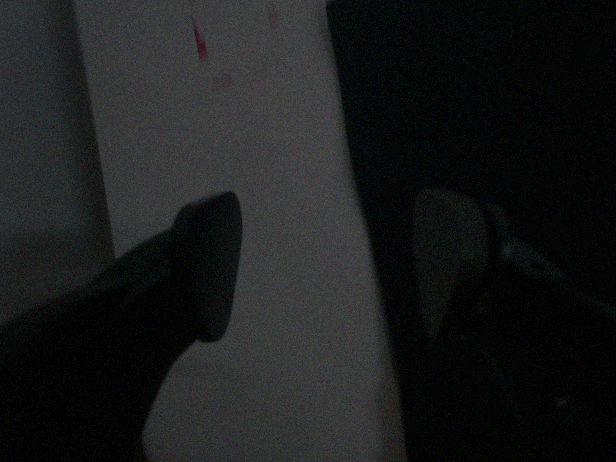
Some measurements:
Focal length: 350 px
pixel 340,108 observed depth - 0.28 metres.
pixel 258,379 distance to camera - 0.32 metres.
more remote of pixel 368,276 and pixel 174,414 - Pixel 174,414.
